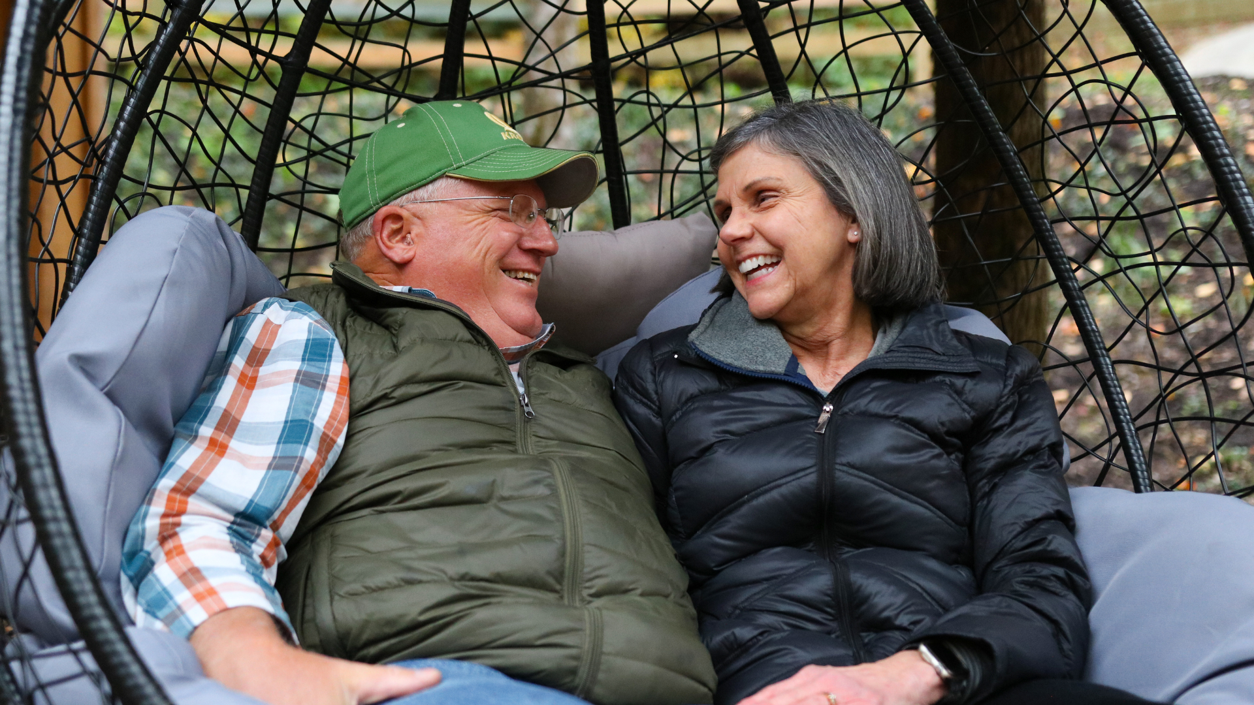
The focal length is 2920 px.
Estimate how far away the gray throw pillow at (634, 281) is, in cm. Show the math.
Edge pixels: (557, 341), (703, 213)
Real size: about 21.3 cm
Size in pixels = sqrt((703 - 557)^2 + (341 - 213)^2) = 194 px
Depth = focal length * real size / size in pixels = 2920 * 21.3 / 194 = 320.6 cm
